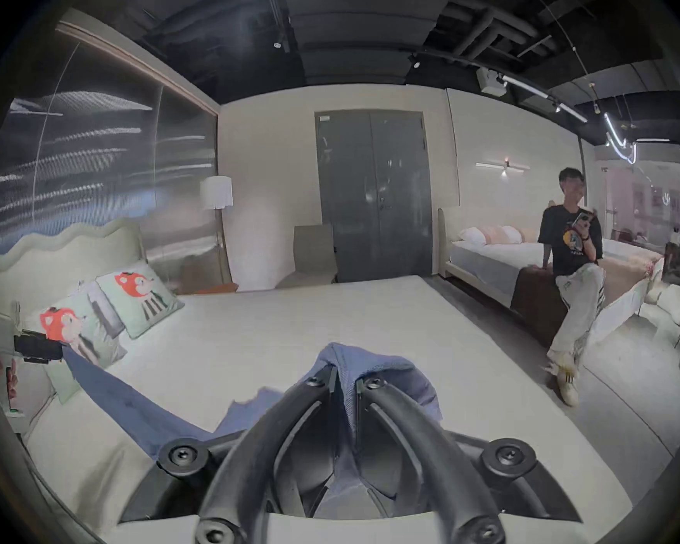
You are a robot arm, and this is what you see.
> i need the depth for point 502,155
I need it in meters. Answer in a sentence.
That's 2.4 metres.
> i need the depth for point 311,267
I need it in meters. Answer in a sentence.
That's 1.9 metres.
> i need the depth for point 277,211
I need it in meters. Answer in a sentence.
That's 2.7 metres.
> i need the depth for point 502,321
I need it in meters. Answer in a sentence.
That's 1.5 metres.
